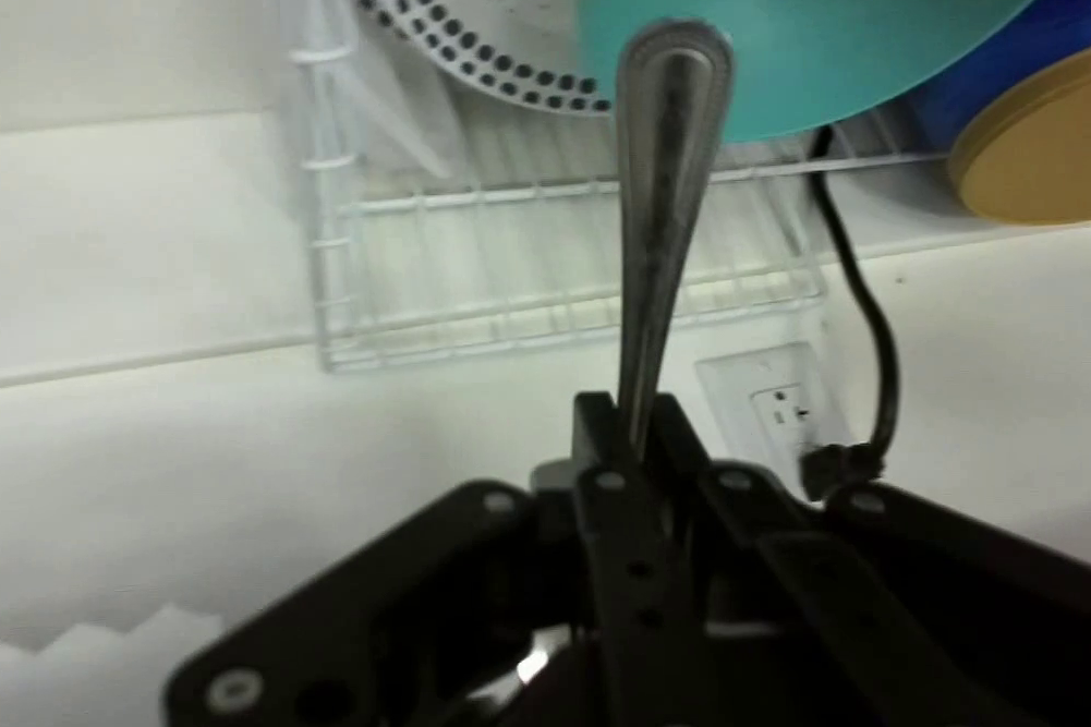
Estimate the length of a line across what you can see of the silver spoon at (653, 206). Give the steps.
Real size: about 7.2 cm
Edge pixels: (620, 409), (684, 21)
Apparent size = sqrt((684 - 620)^2 + (409 - 21)^2) = 393 px
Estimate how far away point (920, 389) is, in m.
0.478
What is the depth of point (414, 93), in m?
0.400
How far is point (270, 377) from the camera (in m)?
0.414
